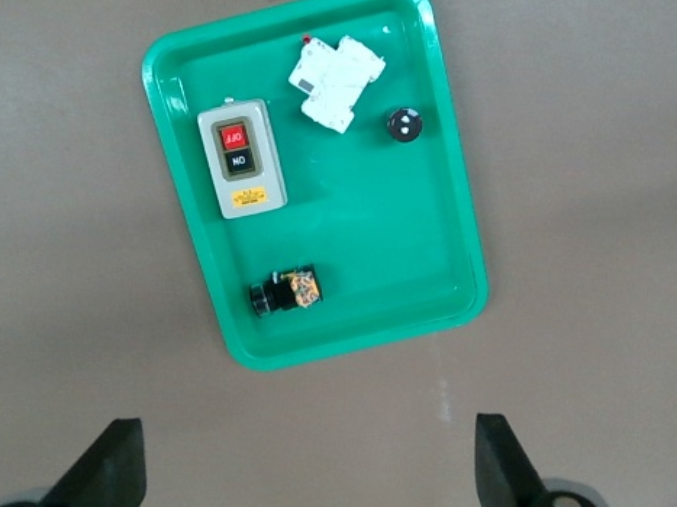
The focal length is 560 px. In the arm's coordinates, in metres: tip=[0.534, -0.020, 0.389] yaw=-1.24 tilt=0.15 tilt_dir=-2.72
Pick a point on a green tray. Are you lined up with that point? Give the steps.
Green tray: at (416, 281)
Where the gripper would land: (331, 183)
Offset right in the picture ≈ 0.084 m
Offset up in the picture ≈ -0.103 m
Picture right, in the arm's axes = (cos(yaw), sin(yaw)) = (cos(-1.24), sin(-1.24)) = (0.325, -0.946)
Picture up, in the arm's axes = (-sin(yaw), cos(yaw)) = (0.946, 0.325)
Move = offset right * picture right + offset up * picture up = 0.084 * (0.325, -0.946) + (-0.103) * (0.946, 0.325) = (-0.070, -0.113) m
Target = tip + move = (0.534, -0.020) + (-0.070, -0.113) = (0.464, -0.133) m
Distance to move = sqrt((-0.070)^2 + (-0.113)^2) = 0.133 m
Lined up (within 0.02 m)? 0.133 >= 0.02, so no
